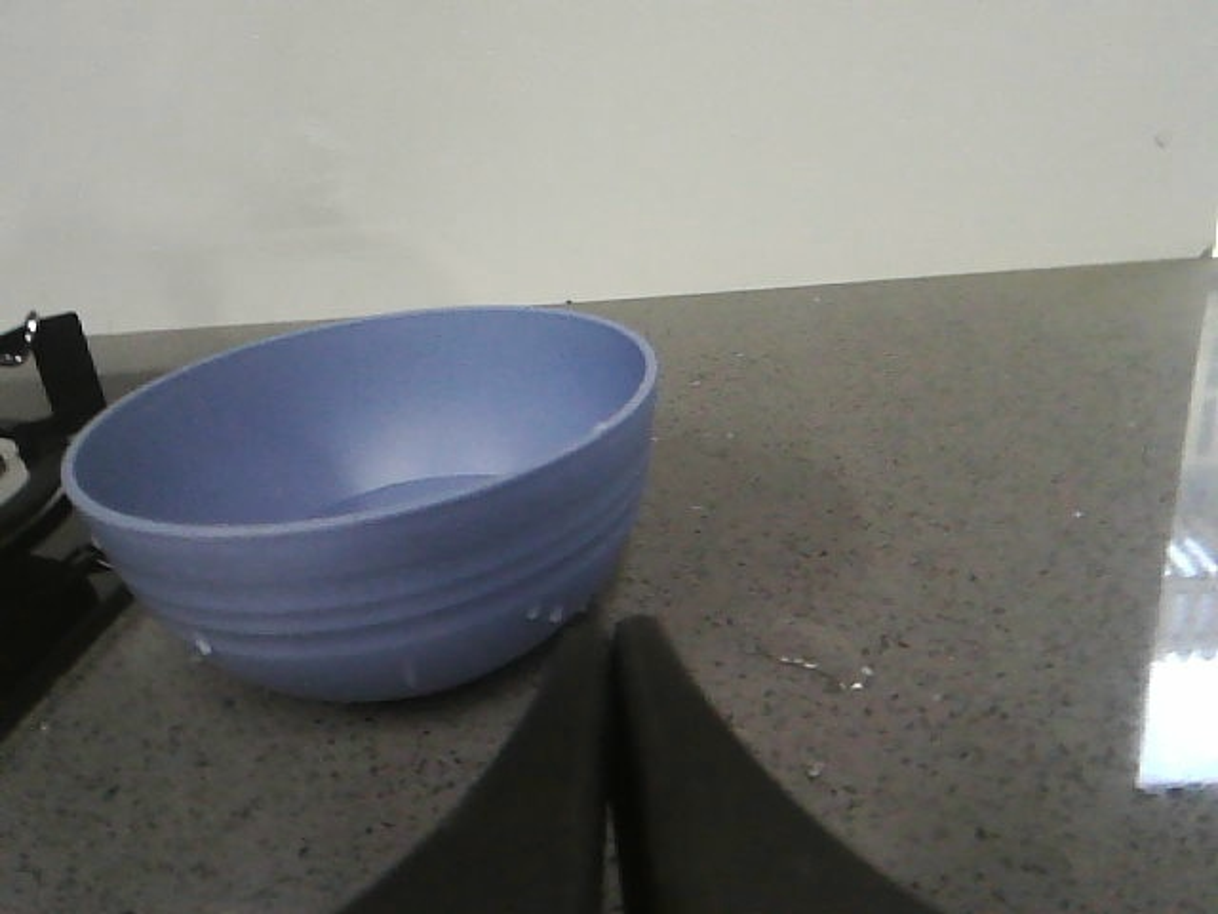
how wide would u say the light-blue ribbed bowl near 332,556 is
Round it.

~12 centimetres

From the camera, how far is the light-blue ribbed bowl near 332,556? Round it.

~18 centimetres

